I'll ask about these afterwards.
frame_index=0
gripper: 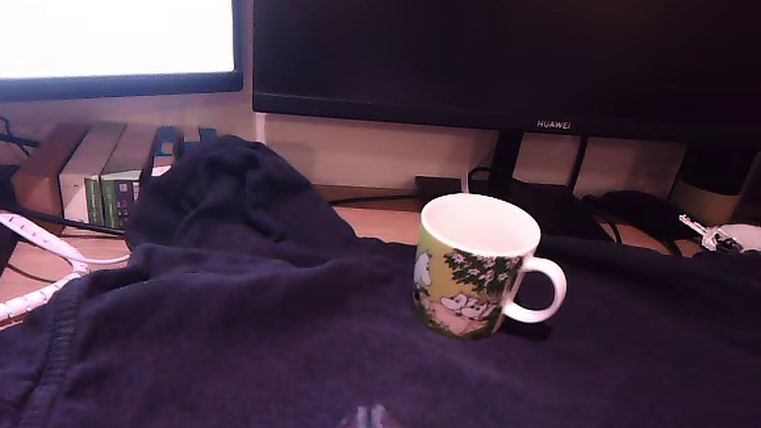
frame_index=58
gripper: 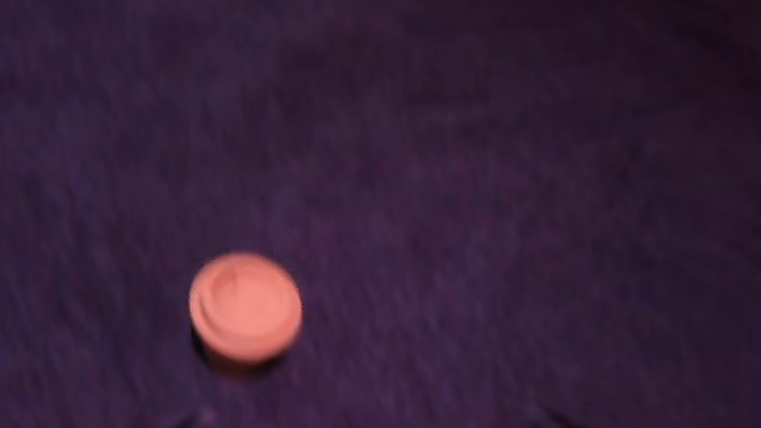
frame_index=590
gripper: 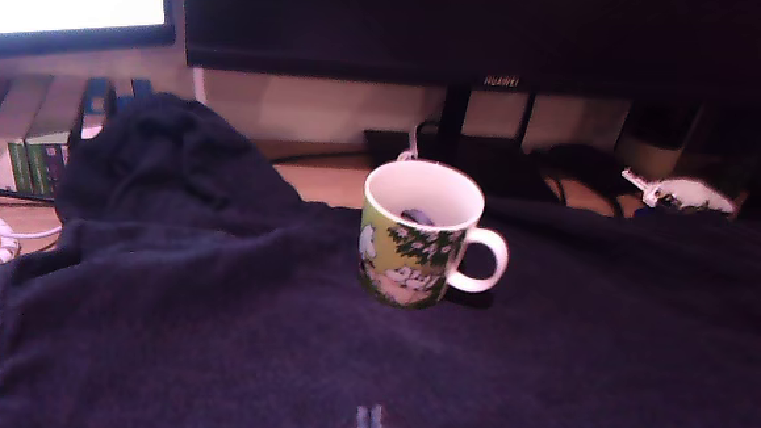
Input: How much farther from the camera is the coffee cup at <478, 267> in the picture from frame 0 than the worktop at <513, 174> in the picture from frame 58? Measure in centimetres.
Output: 12.4 cm
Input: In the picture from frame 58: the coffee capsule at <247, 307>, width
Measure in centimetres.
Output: approx. 3.0 cm
